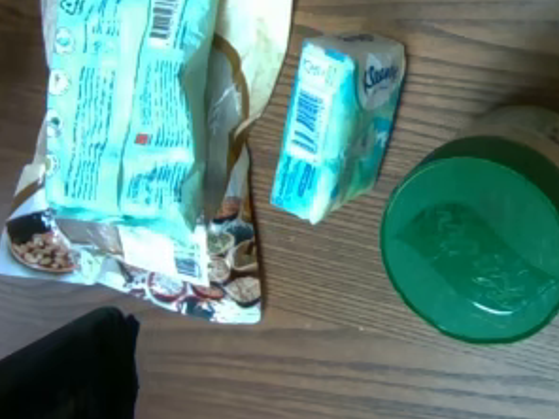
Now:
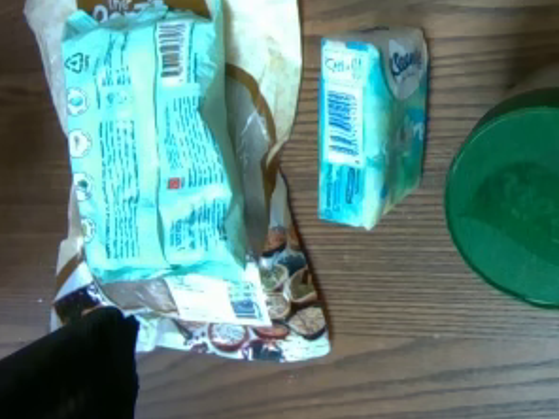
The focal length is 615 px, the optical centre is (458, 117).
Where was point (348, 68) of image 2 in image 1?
[323, 74]
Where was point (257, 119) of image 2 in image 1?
[233, 94]
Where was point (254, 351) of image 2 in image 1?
[188, 306]
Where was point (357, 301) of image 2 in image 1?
[295, 280]
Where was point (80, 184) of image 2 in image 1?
[52, 120]
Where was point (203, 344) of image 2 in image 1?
[141, 289]
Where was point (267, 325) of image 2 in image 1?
[205, 285]
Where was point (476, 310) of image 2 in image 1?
[403, 313]
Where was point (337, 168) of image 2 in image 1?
[295, 162]
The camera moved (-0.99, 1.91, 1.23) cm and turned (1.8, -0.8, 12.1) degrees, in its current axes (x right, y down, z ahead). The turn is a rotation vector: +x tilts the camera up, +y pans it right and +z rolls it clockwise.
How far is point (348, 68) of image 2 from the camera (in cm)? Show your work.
In image 1: (323, 74)
Lens distortion: small
With the camera's turn undone = (323, 74) rotated by (-1.8, 0.8, -12.1) degrees = (328, 122)
Disparity in y = 122 - 68 = 54 px
Pixels from centre = 122 - 117 = 5 px
Depth = (focal length · move down - pixels from centre · move ahead) / disparity = (615 · 1.91 - 5 · 1.23) / 54 = (1174.65 - 6.15) / 54 = 1168.5 / 54 = 21.6 cm
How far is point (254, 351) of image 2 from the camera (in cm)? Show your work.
In image 1: (188, 306)
Lens distortion: small
With the camera's turn undone = (188, 306) rotated by (-1.8, 0.8, -12.1) degrees = (243, 378)
Disparity in y = 378 - 351 = 27 px
Pixels from centre = 378 - 117 = 261 px
Depth = (focal length · move down - pixels from centre · move ahead) / disparity = (615 · 1.91 - 261 · 1.23) / 27 = (1174.65 - 321.03) / 27 = 853.62 / 27 = 31.6 cm
